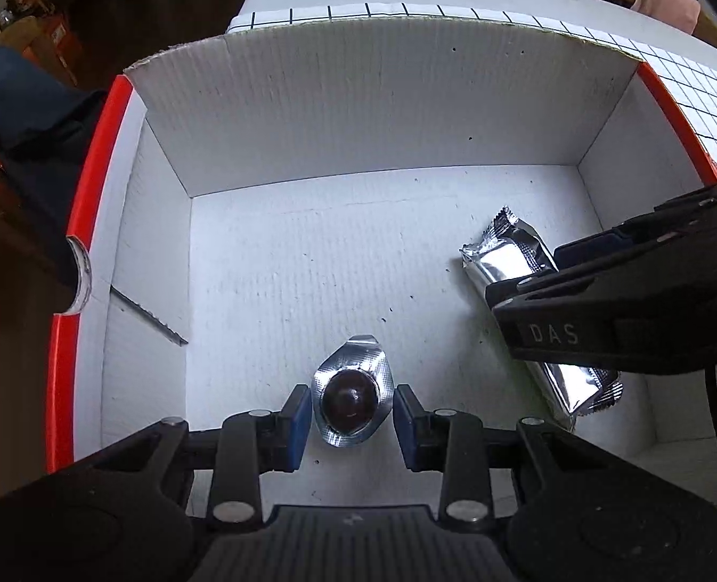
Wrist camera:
In this photo, of pixel column 382, row 284 and pixel column 479, row 494, the one closer to the camera is pixel column 479, row 494.
When pixel column 369, row 256 and pixel column 39, row 175 are compared by distance to the camera, the closer is pixel column 369, row 256.
The camera sees pixel column 164, row 270 at a depth of 183 mm.
From the viewpoint of this photo, pixel column 219, row 136 is 196 mm away.
The image puts pixel column 164, row 126 at a depth of 179 mm.
The real-world distance between pixel column 382, row 284 and pixel column 479, row 494 is approximately 160 mm.
The real-world distance between pixel column 164, row 270 and pixel column 219, row 136 is approximately 77 mm.
